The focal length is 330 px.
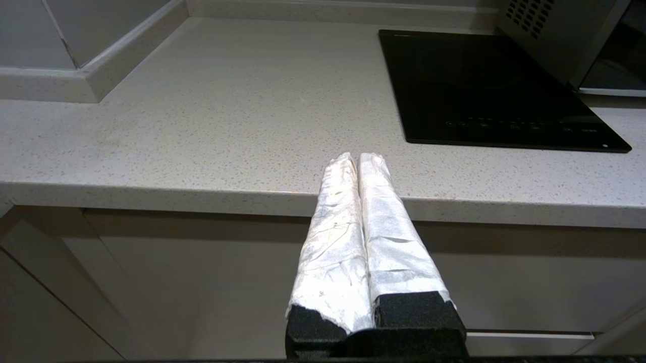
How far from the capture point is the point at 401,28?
2.575 ft

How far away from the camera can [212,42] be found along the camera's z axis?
679 millimetres

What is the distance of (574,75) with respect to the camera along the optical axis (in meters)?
0.519

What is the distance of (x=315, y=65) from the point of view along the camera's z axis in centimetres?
61.4

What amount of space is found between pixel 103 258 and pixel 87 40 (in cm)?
32.2

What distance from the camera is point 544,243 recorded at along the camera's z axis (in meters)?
0.462

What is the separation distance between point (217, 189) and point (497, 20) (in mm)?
785

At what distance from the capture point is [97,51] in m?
0.497

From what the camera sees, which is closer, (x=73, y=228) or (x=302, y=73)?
(x=73, y=228)

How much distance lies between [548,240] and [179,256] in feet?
1.710

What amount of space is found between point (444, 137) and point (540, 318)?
42.4cm

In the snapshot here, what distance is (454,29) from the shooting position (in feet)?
2.580

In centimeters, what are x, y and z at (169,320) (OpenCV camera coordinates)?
(-29.3, 25.6, 62.0)

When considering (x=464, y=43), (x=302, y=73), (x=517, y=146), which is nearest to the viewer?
(x=517, y=146)

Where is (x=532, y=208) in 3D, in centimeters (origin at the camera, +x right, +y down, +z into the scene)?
(24.2, 2.6, 37.9)

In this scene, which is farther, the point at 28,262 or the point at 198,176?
the point at 28,262

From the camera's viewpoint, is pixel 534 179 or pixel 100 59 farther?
pixel 100 59

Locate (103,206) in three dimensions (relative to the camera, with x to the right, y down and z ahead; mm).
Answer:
(-259, 24, 383)

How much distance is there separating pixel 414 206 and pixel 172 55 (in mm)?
534

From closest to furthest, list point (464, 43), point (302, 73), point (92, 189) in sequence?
1. point (92, 189)
2. point (302, 73)
3. point (464, 43)

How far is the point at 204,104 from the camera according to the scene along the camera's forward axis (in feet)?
1.631

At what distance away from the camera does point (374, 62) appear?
0.636m

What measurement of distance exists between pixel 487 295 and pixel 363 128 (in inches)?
14.20
